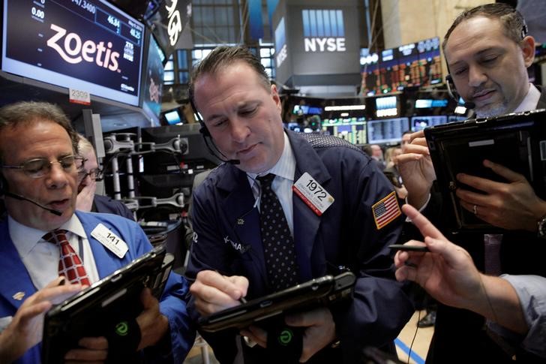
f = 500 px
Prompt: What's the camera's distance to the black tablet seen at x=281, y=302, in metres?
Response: I'd say 0.766 m.

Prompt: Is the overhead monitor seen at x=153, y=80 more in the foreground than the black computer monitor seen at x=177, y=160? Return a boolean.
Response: False

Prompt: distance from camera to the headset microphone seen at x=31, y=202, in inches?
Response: Around 37.8 in.

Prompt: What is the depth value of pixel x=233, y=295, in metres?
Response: Approximately 0.842 m.

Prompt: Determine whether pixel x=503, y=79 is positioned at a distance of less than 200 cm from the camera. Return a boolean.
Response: True

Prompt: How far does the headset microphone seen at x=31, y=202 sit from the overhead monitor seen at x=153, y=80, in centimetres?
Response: Straight line: 202.9 cm.

